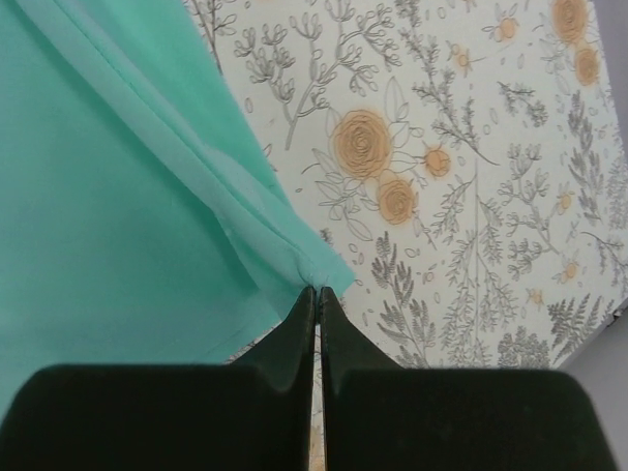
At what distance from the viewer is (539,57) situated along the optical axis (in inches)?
11.33

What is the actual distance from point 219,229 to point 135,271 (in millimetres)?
42

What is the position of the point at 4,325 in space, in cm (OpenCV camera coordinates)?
(-12.8, 3.7, 16.8)

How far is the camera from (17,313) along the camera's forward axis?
6.67 inches

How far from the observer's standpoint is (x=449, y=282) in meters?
0.273

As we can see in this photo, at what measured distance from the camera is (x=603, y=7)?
311 millimetres

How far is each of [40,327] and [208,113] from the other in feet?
0.391

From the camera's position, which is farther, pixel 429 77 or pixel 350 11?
pixel 429 77

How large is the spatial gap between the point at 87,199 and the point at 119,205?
0.013m

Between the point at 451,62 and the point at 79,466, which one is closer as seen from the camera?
the point at 79,466

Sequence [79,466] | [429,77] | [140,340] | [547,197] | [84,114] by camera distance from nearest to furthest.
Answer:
1. [79,466]
2. [84,114]
3. [140,340]
4. [429,77]
5. [547,197]

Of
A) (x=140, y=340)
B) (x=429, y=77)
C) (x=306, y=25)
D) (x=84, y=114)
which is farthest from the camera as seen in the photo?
(x=429, y=77)

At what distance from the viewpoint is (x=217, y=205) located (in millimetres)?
183

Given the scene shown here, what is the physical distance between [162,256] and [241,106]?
0.271ft

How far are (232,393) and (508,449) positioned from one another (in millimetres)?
21

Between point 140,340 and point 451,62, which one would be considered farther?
point 451,62

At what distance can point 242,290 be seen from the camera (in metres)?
0.206

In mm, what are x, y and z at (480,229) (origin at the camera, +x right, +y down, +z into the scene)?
(116, -4, 280)

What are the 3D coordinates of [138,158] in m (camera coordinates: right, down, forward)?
(-0.076, -0.033, 0.178)

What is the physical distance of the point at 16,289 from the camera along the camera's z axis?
0.168 meters

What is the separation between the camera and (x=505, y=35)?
0.272 metres

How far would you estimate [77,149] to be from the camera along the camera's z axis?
0.170m
